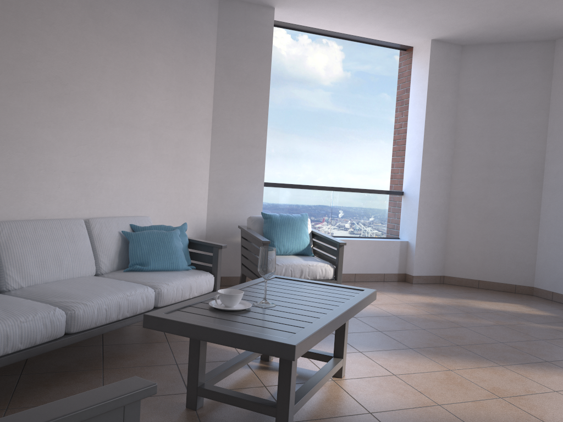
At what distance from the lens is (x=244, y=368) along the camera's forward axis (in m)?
2.81

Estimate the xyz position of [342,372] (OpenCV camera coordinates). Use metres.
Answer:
(0.34, 0.91, 2.74)

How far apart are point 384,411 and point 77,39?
9.87 ft

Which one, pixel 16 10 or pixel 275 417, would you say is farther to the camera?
pixel 16 10

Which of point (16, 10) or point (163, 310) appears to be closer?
point (163, 310)

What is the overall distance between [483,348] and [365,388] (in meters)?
1.29

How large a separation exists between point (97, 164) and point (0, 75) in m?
0.90

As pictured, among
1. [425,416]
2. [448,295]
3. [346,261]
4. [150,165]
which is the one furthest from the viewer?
[346,261]

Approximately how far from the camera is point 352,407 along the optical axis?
2.39 meters

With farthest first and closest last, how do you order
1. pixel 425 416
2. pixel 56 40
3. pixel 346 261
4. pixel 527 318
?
1. pixel 346 261
2. pixel 527 318
3. pixel 56 40
4. pixel 425 416

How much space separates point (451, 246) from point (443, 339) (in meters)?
2.54

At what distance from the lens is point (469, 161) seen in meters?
5.86

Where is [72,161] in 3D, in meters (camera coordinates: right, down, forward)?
(-1.44, -0.34, 3.36)

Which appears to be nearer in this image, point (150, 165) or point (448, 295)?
point (150, 165)

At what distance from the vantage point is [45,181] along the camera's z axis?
10.4 ft

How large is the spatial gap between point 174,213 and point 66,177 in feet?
4.11

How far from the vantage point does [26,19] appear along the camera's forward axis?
117 inches

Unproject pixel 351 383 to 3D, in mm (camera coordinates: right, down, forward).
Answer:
(385, 950, 2680)

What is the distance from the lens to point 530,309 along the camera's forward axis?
4849 millimetres

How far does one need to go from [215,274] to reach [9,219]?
4.65 feet

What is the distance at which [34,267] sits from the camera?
2.80m

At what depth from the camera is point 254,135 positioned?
5.05 metres

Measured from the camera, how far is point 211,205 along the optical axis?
4942mm
